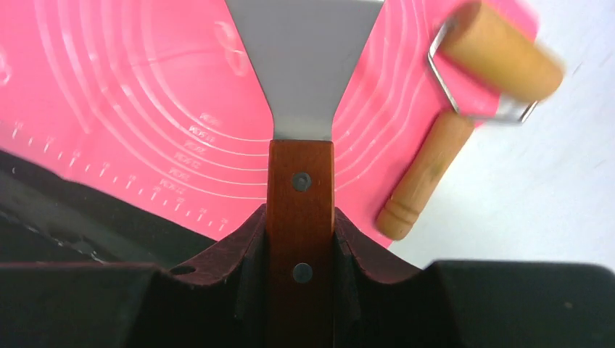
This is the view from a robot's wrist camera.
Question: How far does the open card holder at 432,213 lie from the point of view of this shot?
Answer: not in view

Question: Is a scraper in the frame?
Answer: yes

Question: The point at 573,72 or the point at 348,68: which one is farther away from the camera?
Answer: the point at 573,72

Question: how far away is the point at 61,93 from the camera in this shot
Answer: roughly 8.1 inches

